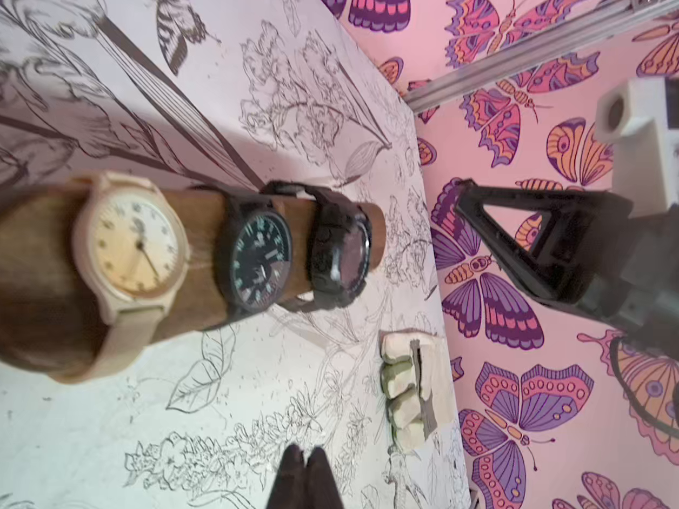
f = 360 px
Question: Distance of the black analog watch at column 260, row 257 from the gripper fingertips? Tell me briefly.
Answer: 0.077 metres.

Question: Find the left/right offset of the black sport watch at column 339, row 255 relative to the tips of the gripper. Tell me briefly.
Answer: From here, 0.016 metres right.

Question: Let me know the depth of the beige watch at column 132, row 249. Tell me briefly.
Answer: I'd estimate 0.102 metres.

Question: How far must I translate sideways so my jaws align with the beige watch at column 132, row 249? Tell me briefly.
Answer: 0.049 metres left, approximately.

Question: Quick check: fingertips to the black sport watch at column 339, row 255, along the approach axis, how far? Tell me briefly.
Answer: Around 0.105 metres forward.

